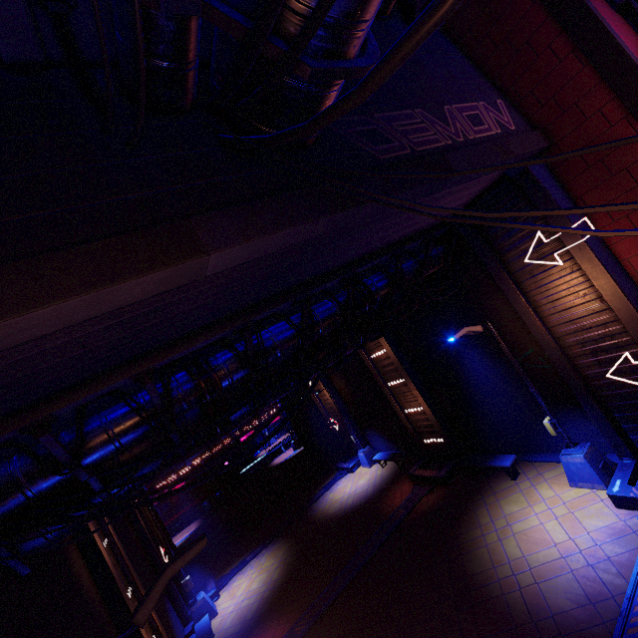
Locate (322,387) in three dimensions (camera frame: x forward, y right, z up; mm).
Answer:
(22844, 250, -4890)

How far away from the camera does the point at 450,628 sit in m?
8.27

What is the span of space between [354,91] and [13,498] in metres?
7.39

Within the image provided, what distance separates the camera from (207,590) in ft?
55.0

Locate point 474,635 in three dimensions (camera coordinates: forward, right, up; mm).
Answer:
(7789, 3785, -7728)

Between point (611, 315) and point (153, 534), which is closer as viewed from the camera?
point (611, 315)

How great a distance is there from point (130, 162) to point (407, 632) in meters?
12.6

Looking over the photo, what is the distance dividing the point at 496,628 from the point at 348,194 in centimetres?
1052

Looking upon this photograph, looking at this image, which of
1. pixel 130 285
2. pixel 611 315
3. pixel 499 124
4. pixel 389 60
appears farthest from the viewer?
pixel 611 315

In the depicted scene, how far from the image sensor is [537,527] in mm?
9523

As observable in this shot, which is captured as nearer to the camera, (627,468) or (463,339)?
(627,468)

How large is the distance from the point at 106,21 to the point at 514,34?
947 cm

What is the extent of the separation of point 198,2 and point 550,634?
12.3 m

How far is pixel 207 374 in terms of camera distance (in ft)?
22.1

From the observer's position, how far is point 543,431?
11898mm

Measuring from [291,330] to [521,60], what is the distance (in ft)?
30.0

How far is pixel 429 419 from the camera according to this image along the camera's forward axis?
15.7m

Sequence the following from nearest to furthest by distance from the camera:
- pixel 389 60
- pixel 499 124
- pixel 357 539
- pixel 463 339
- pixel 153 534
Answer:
pixel 389 60 < pixel 499 124 < pixel 463 339 < pixel 357 539 < pixel 153 534

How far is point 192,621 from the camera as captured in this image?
50.9ft

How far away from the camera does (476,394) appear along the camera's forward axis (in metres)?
13.6

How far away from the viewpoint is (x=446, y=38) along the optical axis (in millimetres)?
9086

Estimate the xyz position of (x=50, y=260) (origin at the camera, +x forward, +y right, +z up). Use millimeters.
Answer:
(2805, -2362, 513)

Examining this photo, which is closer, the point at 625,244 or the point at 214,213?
the point at 214,213
